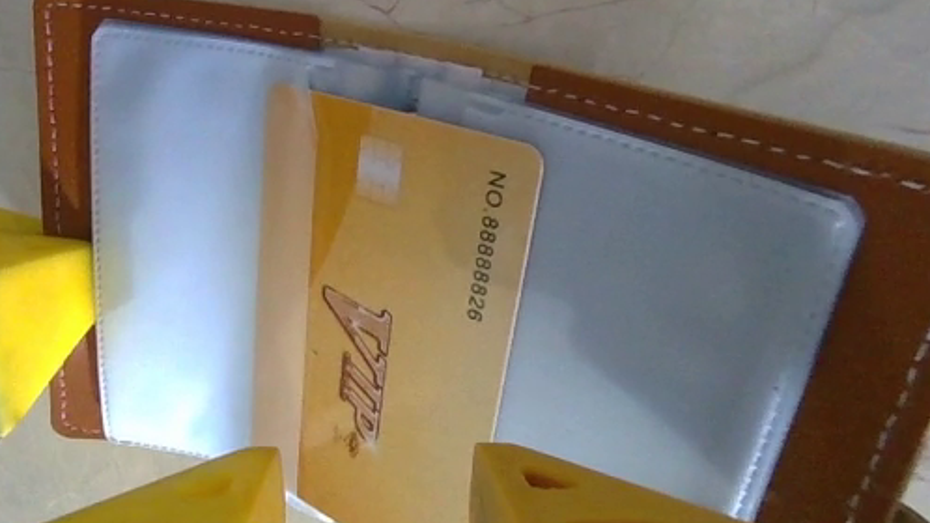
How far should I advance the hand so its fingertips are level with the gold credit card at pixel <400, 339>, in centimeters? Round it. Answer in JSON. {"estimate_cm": 4}
